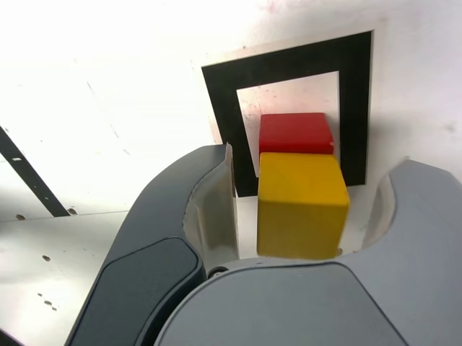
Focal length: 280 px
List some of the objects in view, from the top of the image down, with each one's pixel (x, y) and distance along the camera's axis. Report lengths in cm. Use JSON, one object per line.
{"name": "red block", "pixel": [290, 132], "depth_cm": 16.1}
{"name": "yellow block", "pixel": [304, 199], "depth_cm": 12.2}

